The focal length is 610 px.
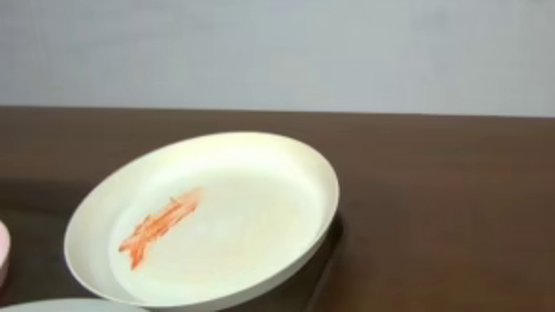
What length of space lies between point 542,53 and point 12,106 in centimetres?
60.8

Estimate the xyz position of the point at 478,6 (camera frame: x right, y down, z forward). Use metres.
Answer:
(0.186, -0.139, 0.551)

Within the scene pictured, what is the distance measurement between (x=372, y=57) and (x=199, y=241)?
274mm

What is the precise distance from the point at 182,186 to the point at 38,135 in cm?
26.4

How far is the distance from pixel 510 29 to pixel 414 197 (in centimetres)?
20.1

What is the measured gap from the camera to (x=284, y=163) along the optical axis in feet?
1.607

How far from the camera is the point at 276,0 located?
621 mm

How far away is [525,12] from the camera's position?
53.8 centimetres

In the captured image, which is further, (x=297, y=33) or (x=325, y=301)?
(x=297, y=33)

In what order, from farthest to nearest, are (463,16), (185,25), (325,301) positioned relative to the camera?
(185,25) > (463,16) > (325,301)

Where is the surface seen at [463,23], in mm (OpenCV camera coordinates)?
(176, -125, 563)

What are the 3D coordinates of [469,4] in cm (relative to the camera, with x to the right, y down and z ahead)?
(17.8, -14.1, 55.4)

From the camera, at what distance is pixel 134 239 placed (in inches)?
17.94

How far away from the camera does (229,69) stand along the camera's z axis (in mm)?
674

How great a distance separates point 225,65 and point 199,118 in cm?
6.3

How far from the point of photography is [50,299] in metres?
0.423

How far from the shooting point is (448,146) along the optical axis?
54.5 cm

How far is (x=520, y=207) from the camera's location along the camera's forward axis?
1.447ft

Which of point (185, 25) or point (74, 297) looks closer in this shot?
point (74, 297)

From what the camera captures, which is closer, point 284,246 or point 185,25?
point 284,246

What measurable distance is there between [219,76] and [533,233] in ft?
1.276

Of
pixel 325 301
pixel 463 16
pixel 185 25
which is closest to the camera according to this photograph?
pixel 325 301

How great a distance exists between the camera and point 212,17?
655 mm
